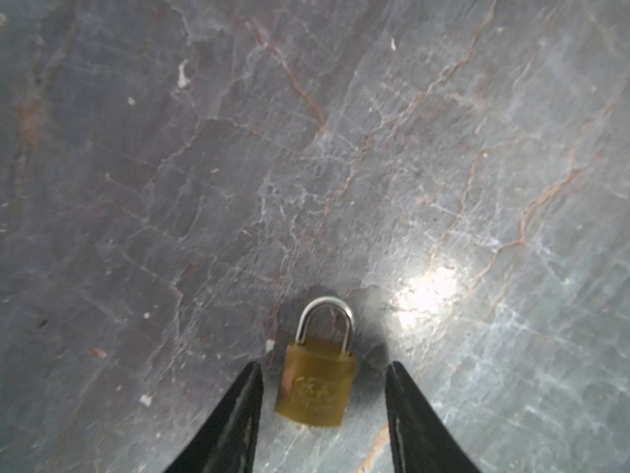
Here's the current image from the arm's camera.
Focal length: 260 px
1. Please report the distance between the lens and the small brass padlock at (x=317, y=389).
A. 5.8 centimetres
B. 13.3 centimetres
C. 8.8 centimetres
C. 8.8 centimetres
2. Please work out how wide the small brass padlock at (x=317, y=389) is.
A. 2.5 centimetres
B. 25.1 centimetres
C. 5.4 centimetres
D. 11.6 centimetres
A. 2.5 centimetres
